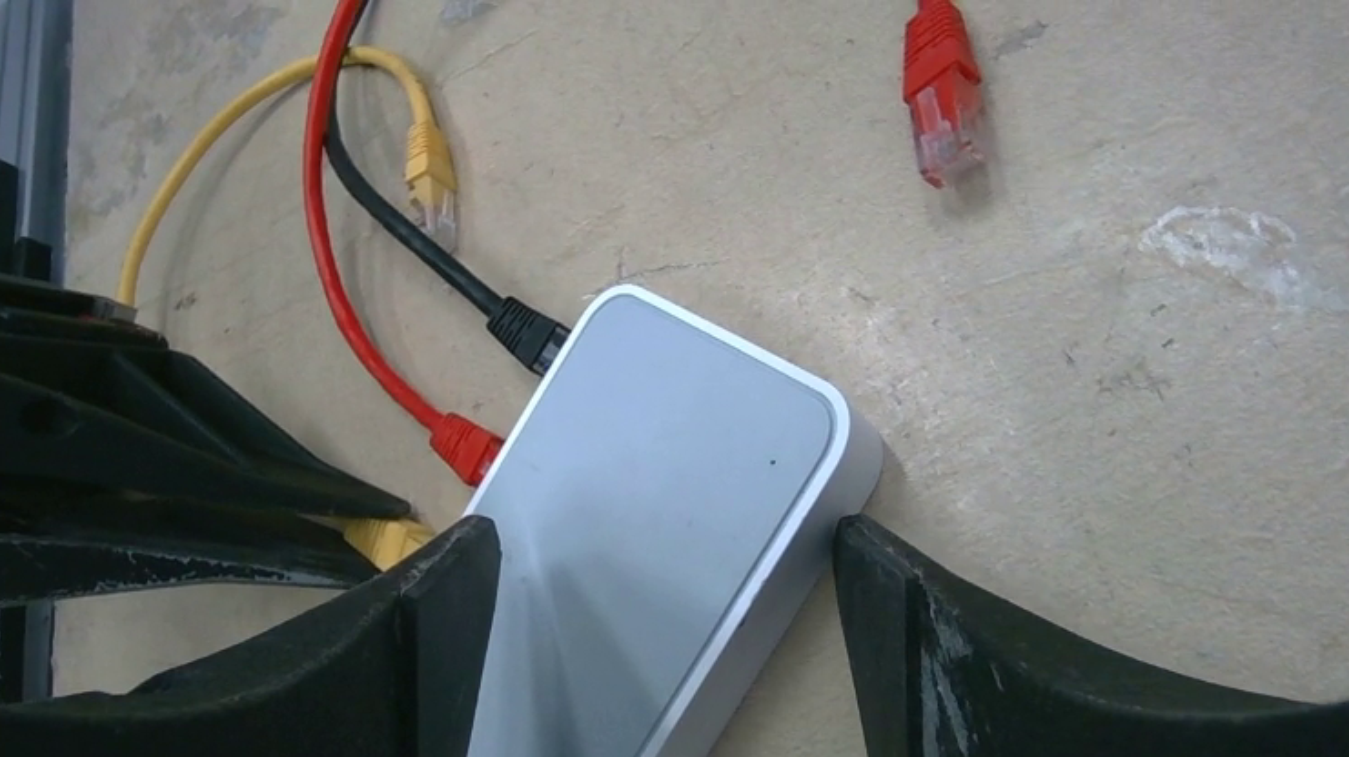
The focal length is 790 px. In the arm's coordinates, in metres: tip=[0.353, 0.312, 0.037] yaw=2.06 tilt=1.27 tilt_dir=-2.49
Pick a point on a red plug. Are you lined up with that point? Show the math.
Red plug: at (942, 95)
Going straight down, the gripper lands at: (665, 587)
Gap right in the image ≈ 0.064 m
Gap up in the image ≈ 0.091 m
Image right, in the arm's axes = (cos(yaw), sin(yaw)) = (cos(2.06), sin(2.06)) = (-0.470, 0.883)
Image up, in the arm's axes = (-sin(yaw), cos(yaw)) = (-0.883, -0.470)
Move = gap right × image right + gap up × image up = 0.064 × (-0.470, 0.883) + 0.091 × (-0.883, -0.470) = (-0.110, 0.014) m
Target = tip + move = (0.353, 0.312) + (-0.110, 0.014) = (0.243, 0.326) m
Length of the move = √((-0.110)² + 0.014²) = 0.111 m
Lined up (within 0.02 m)? 0.111 ≥ 0.02, so no
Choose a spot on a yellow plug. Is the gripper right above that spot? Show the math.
Yellow plug: at (426, 168)
Going straight down, the gripper lands at: (665, 587)
Gap right in the image ≈ -0.082 m
Gap up in the image ≈ 0.139 m
Image right, in the arm's axes = (cos(yaw), sin(yaw)) = (cos(2.06), sin(2.06)) = (-0.470, 0.883)
Image up, in the arm's axes = (-sin(yaw), cos(yaw)) = (-0.883, -0.470)
Move = gap right × image right + gap up × image up = -0.082 × (-0.470, 0.883) + 0.139 × (-0.883, -0.470) = (-0.084, -0.138) m
Target = tip + move = (0.353, 0.312) + (-0.084, -0.138) = (0.269, 0.174) m
Length of the move = √((-0.084)² + (-0.138)²) = 0.162 m
Lined up (within 0.02 m)? 0.162 ≥ 0.02, so no
